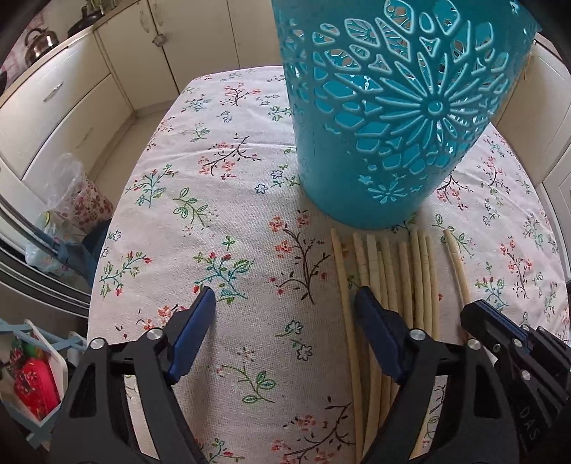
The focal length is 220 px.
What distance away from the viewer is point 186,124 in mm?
207

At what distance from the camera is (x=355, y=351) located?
10.1cm

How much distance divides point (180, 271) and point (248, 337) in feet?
0.20

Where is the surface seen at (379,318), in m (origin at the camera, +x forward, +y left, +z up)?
(0.084, -0.042, -0.038)

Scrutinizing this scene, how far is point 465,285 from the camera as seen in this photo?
10.9 cm

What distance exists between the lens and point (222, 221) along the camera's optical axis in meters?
0.15

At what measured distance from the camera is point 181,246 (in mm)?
141

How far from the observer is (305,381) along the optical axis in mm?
96

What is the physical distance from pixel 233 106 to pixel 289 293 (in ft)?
0.69

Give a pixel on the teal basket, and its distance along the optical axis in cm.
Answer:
(393, 106), 5.7 cm

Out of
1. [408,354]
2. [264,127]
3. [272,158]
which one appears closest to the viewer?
[408,354]

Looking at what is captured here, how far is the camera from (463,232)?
0.13 m

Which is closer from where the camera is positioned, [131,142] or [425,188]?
[425,188]

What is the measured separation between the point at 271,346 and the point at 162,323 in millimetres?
70

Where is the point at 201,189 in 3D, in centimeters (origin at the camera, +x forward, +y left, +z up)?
(16.3, 6.5, 3.3)

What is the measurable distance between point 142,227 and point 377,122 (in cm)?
17.1

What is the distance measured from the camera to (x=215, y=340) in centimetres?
11.0

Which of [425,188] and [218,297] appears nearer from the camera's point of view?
[425,188]
